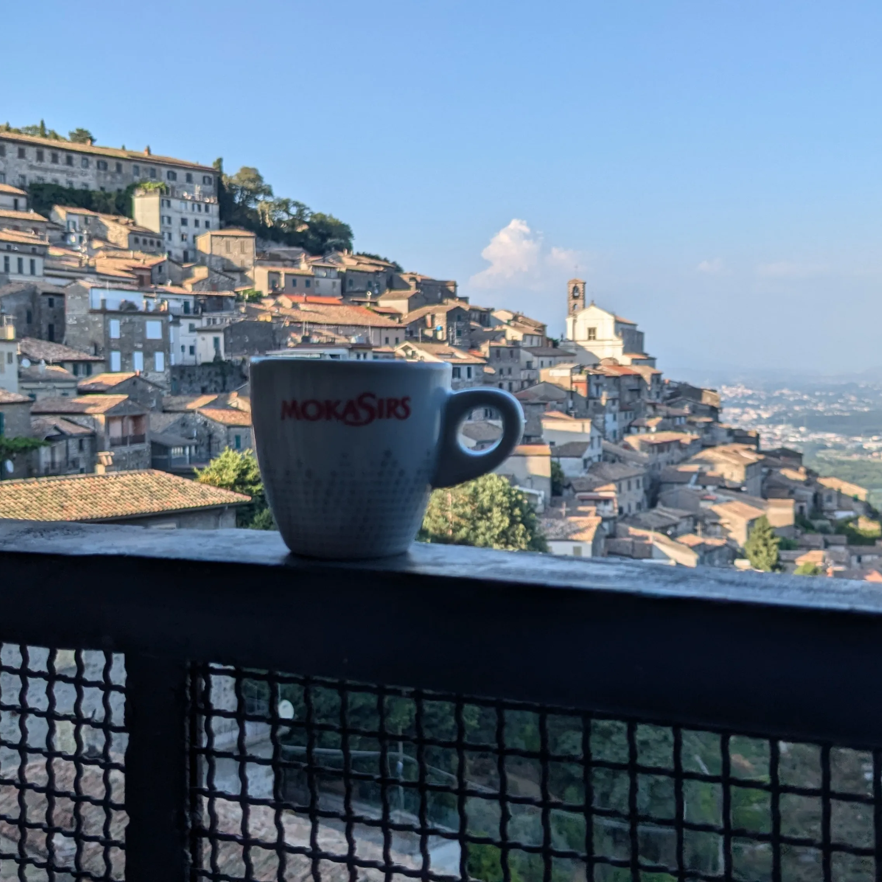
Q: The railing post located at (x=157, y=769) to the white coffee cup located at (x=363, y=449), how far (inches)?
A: About 5.6 in.
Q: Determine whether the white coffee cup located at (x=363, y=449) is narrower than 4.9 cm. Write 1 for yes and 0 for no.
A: 0
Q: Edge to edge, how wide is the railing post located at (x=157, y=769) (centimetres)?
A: About 2.2 cm.
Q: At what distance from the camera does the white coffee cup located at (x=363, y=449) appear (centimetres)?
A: About 42.8 cm.
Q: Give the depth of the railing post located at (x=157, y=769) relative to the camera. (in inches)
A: About 18.1 in.
